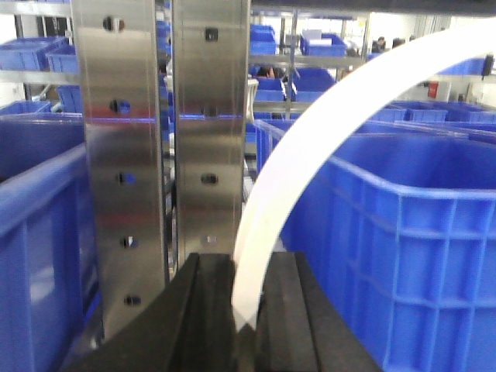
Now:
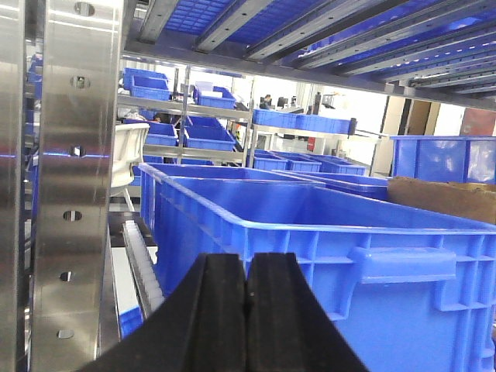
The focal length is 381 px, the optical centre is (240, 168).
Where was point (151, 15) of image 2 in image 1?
out of view
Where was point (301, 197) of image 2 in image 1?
[439, 152]
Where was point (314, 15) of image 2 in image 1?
out of view
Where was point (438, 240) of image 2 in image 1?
out of view
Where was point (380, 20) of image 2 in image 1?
out of view
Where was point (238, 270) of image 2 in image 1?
on the gripper
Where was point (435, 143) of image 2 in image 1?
out of view
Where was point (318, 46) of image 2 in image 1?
out of view
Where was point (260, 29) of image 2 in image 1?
out of view
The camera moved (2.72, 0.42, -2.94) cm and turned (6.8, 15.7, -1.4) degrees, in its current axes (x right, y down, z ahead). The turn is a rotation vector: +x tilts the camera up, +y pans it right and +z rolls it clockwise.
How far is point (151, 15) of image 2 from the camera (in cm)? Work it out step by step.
In image 1: out of view, so can't triangulate
Depth ~ 78.8 cm
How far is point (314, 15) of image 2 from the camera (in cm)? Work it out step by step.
In image 1: out of view, so can't triangulate
Depth ~ 75.9 cm
